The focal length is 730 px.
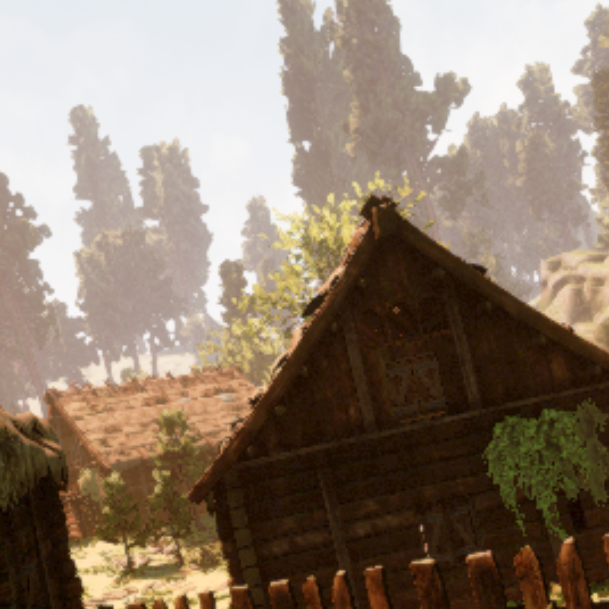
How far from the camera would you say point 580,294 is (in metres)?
69.1

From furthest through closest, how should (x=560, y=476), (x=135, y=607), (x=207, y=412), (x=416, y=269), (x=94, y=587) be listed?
(x=207, y=412), (x=94, y=587), (x=416, y=269), (x=560, y=476), (x=135, y=607)

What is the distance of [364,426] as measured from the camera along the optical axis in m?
13.9

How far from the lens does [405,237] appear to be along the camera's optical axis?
14.1m

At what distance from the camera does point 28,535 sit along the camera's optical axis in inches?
452

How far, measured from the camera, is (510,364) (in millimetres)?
14299

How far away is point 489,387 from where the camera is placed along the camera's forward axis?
14.2 meters

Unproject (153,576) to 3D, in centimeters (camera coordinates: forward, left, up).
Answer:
(2429, 530, -963)

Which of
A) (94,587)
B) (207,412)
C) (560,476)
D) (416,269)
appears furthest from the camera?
(207,412)

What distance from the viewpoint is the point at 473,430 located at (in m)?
13.7

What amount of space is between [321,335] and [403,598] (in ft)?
17.0

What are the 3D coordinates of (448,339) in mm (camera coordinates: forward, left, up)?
(14356, -2821, -798)

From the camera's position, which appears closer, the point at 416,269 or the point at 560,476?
the point at 560,476

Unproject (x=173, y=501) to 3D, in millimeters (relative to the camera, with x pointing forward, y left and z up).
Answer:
(26910, 5001, -7656)

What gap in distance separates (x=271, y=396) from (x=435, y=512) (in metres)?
3.79

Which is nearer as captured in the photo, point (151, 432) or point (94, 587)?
point (94, 587)

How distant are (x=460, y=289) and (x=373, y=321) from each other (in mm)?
8775

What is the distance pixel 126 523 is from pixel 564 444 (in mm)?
17792

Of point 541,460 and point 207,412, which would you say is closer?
point 541,460

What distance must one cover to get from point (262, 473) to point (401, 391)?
315cm

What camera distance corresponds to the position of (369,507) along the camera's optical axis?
13332mm

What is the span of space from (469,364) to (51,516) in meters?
8.74

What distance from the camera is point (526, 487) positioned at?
44.2 feet
